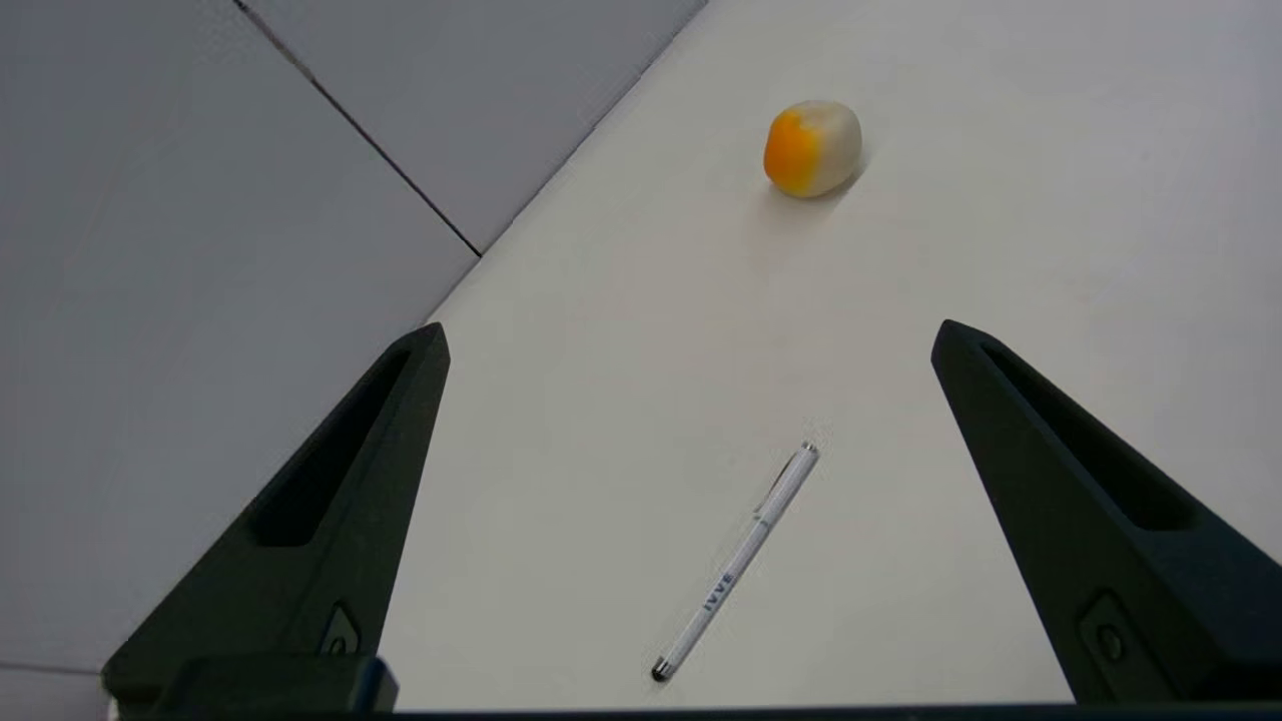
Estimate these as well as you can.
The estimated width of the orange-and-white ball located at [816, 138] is 5.9 centimetres.
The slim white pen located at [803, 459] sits 33.9 centimetres from the camera.
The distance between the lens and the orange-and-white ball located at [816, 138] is 39.4 centimetres.
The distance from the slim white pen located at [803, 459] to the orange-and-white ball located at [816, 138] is 19.8 centimetres.
